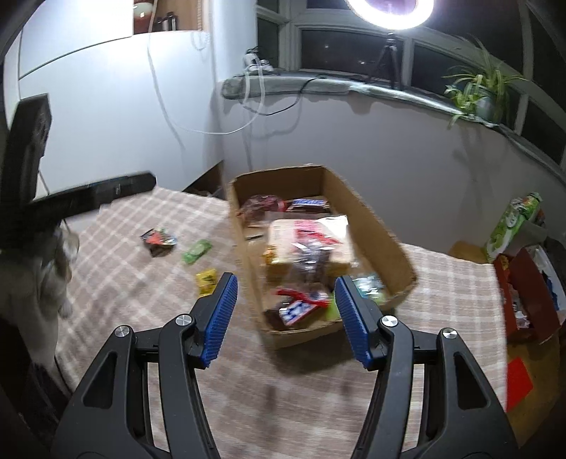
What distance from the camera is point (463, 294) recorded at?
223 millimetres

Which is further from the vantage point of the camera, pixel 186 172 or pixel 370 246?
pixel 186 172

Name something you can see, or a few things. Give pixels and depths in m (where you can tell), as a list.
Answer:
- plant (478,92)
- pale sleeve (53,275)
- red box (527,293)
- checked tablecloth (134,282): 0.249 m
- cardboard box (375,226): 0.259 m
- green carton (513,219)

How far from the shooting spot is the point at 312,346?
0.655 feet

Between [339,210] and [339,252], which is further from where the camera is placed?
[339,210]

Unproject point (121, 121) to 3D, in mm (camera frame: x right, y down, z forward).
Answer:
(-388, -243, 371)

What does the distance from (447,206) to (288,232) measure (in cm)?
62.1

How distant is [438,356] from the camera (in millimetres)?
54

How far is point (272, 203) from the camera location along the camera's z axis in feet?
1.05

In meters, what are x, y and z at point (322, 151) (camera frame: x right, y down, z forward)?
(0.119, -0.223, 0.654)

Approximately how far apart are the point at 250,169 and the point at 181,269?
0.59 meters

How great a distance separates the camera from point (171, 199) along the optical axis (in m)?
0.40

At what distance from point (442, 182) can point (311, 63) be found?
3.569 feet

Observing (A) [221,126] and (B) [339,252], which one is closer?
(B) [339,252]

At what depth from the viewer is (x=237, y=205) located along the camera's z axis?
34.8cm

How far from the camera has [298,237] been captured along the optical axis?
0.851 feet

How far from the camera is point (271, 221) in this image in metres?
0.28

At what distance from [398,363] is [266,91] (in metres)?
0.70
